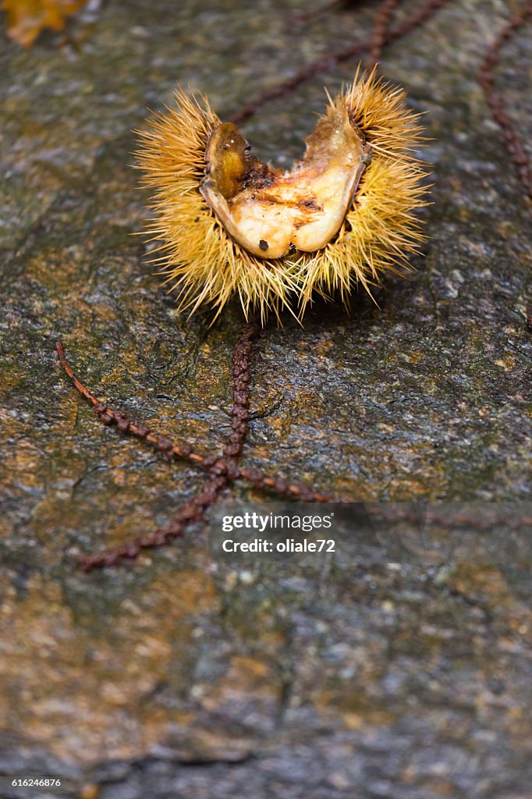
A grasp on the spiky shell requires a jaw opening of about 0.070 meters.
